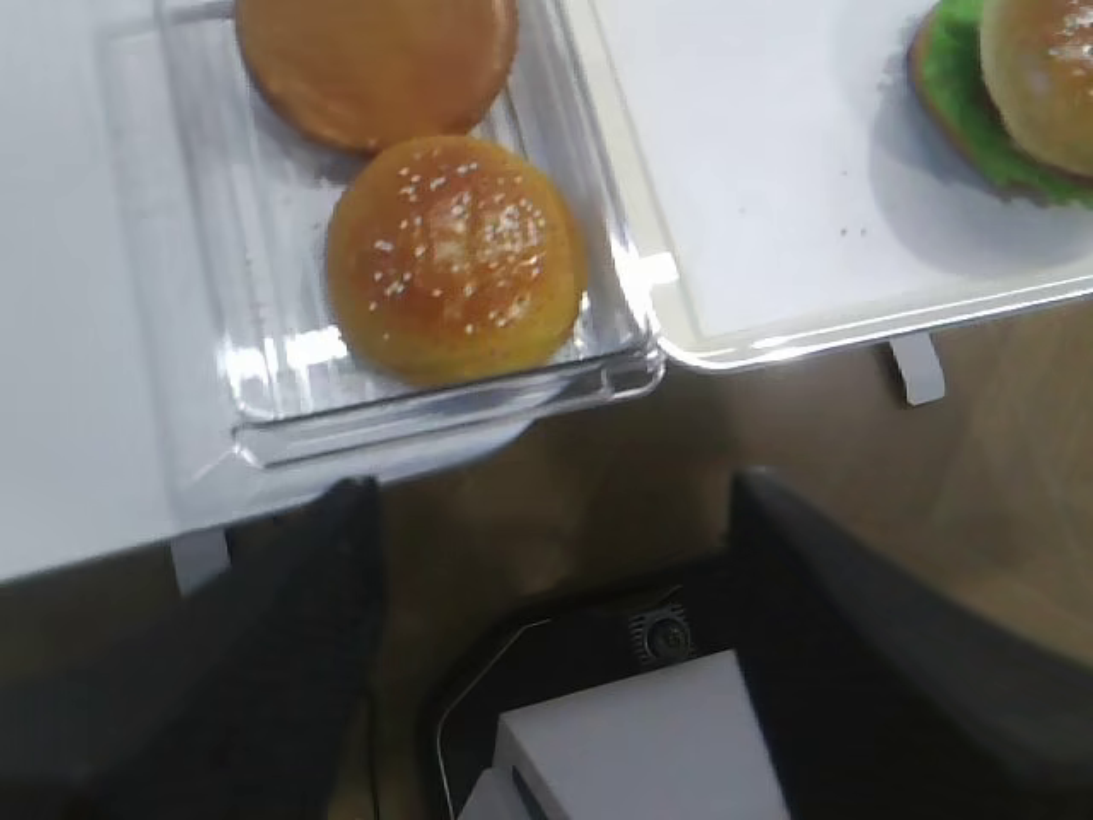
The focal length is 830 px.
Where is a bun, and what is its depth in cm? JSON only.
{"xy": [456, 269], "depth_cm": 27.0}
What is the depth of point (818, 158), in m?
0.344
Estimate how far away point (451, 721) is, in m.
0.931
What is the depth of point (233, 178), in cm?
30.9
